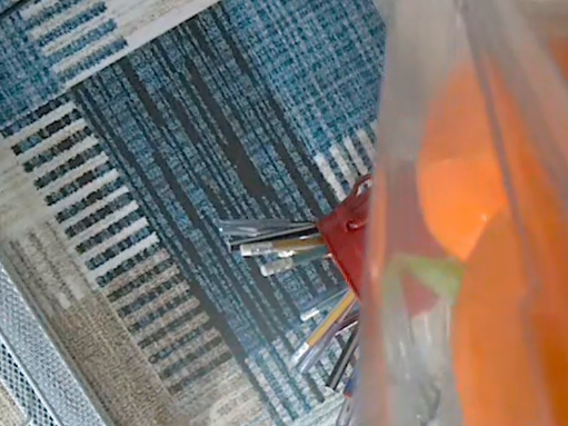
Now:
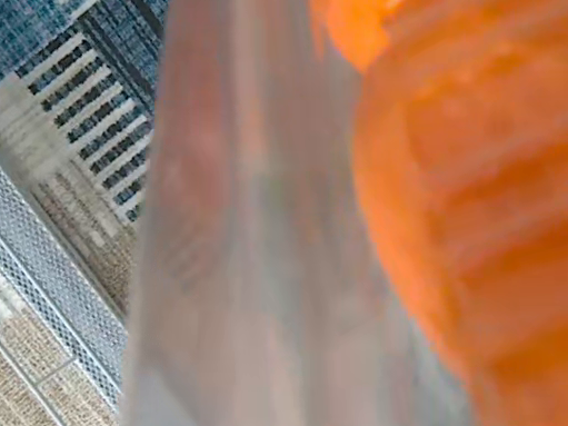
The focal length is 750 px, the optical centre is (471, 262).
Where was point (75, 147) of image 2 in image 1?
[52, 210]
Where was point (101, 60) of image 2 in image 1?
[90, 130]
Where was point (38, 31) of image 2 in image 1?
[28, 95]
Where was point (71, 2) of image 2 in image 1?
[66, 72]
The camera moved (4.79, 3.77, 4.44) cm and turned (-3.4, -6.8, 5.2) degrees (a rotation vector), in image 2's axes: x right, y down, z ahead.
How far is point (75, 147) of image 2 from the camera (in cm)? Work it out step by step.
In image 1: (52, 210)
Lens distortion: small, but non-square pixels can throw off triangulation
Depth by eye ~ 61.1 cm
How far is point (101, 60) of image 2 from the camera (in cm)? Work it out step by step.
In image 1: (90, 130)
Lens distortion: small, but non-square pixels can throw off triangulation
Depth by eye ~ 60.2 cm
